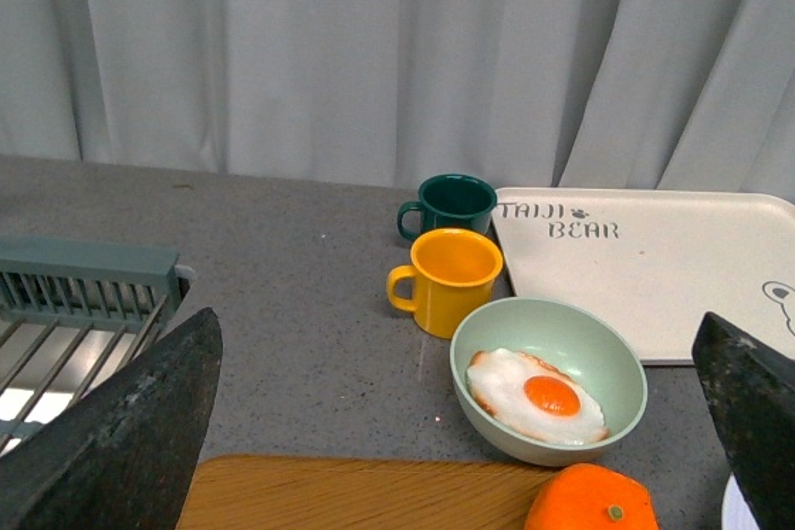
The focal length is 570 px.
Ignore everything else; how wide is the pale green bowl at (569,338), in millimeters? I'd estimate 134 millimeters.
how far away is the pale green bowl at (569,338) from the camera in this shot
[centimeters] Depth: 43.8 centimeters.
